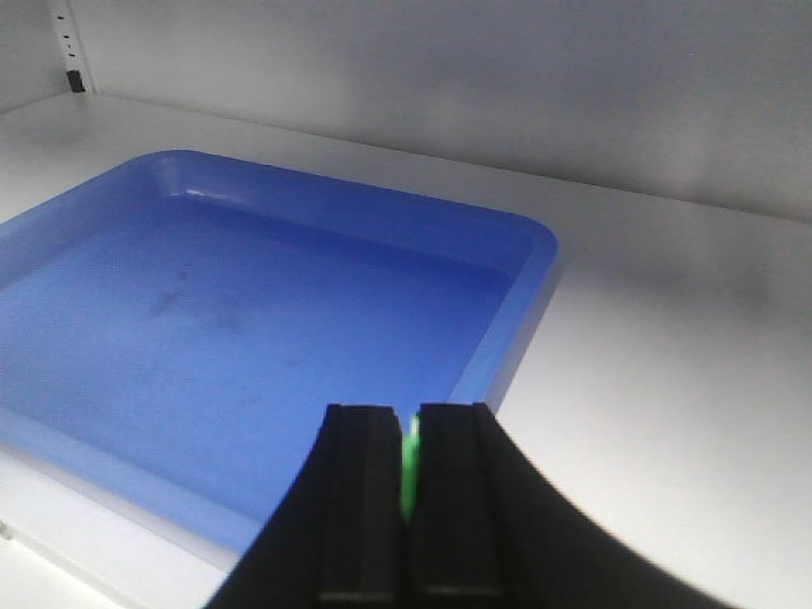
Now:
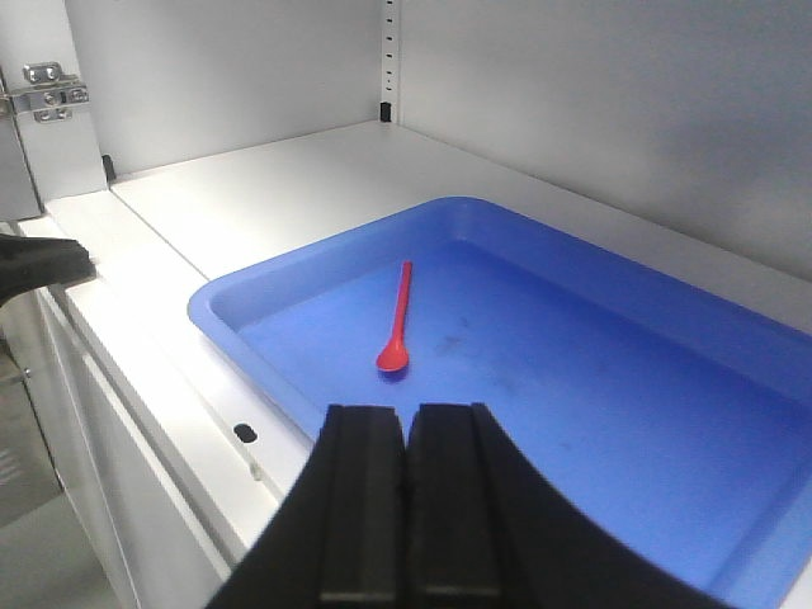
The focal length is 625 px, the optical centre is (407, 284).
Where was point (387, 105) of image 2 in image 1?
[75, 74]
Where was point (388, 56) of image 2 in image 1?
[60, 18]
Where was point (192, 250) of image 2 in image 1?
out of view
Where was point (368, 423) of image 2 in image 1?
on the gripper
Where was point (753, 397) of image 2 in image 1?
[456, 272]
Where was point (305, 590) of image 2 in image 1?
on the gripper
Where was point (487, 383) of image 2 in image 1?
[211, 329]
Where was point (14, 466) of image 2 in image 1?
out of view
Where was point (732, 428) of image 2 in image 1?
[440, 302]
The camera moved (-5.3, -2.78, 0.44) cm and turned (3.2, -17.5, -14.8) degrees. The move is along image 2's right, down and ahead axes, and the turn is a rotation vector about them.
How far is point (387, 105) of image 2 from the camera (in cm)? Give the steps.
Same point in image 1: (75, 74)
Lens distortion: small
Without the rotation = (75, 74) rotated by (-3.2, 17.5, 14.8) degrees = (345, 83)
Shift in x = 345 - 387 = -42 px
Pixels from centre = 345 - 407 = -62 px
Depth = (focal length × move right - pixels from centre × move ahead) / shift = (625 × (-5.3) - (-62) × 0.44) / (-42) = (-3312.5 - (-27.28)) / (-42) = -3285.22 / (-42) = 78.2 cm
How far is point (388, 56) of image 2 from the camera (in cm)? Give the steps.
Same point in image 1: (60, 18)
Lens distortion: small
Without the rotation = (60, 18) rotated by (-3.2, 17.5, 14.8) degrees = (346, 33)
Shift in x = 346 - 388 = -42 px
Pixels from centre = 346 - 407 = -61 px
Depth = (focal length × move right - pixels from centre × move ahead) / shift = (625 × (-5.3) - (-61) × 0.44) / (-42) = (-3312.5 - (-26.84)) / (-42) = -3285.66 / (-42) = 78.2 cm
